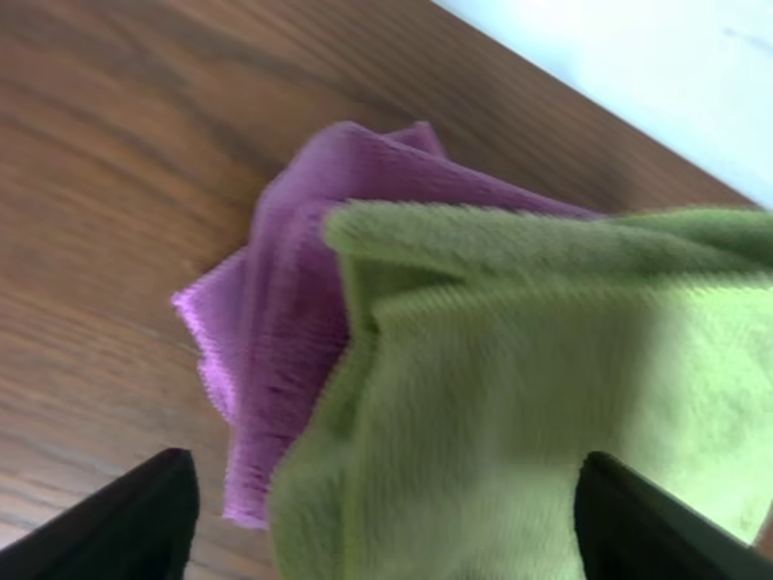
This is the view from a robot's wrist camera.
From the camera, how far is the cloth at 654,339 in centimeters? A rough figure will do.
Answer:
11 centimeters.
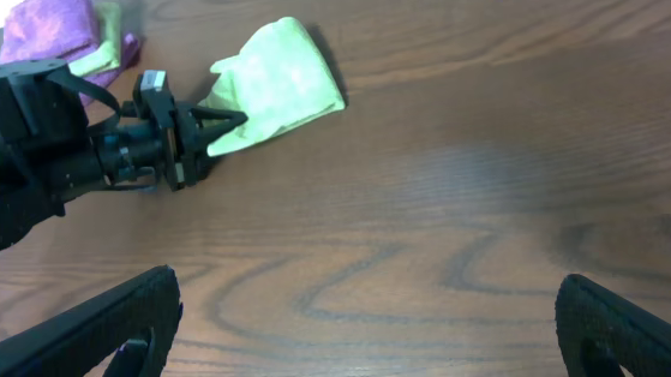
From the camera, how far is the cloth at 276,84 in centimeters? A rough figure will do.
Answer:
45 centimeters.
